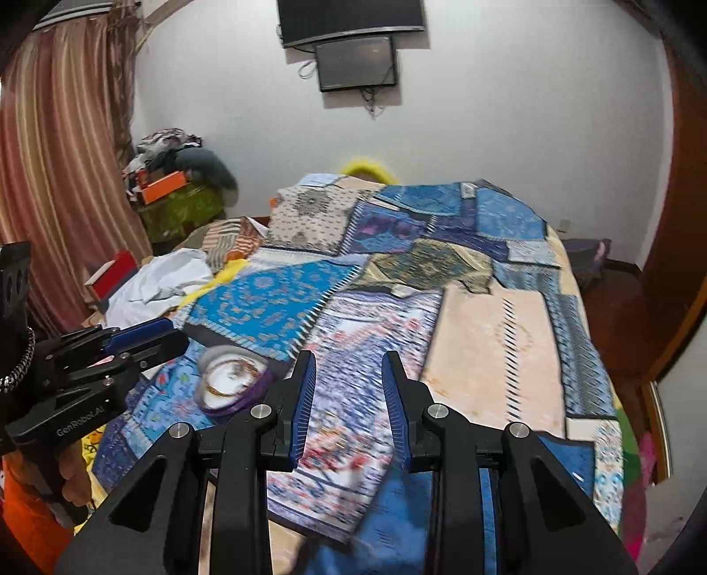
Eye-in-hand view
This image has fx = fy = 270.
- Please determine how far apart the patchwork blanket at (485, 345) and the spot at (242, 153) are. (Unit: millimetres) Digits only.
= 1751
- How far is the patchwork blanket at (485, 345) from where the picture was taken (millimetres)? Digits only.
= 291
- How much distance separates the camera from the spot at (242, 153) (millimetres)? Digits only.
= 1504
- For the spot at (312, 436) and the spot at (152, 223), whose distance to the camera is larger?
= spot at (152, 223)
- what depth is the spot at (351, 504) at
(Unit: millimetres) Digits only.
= 152
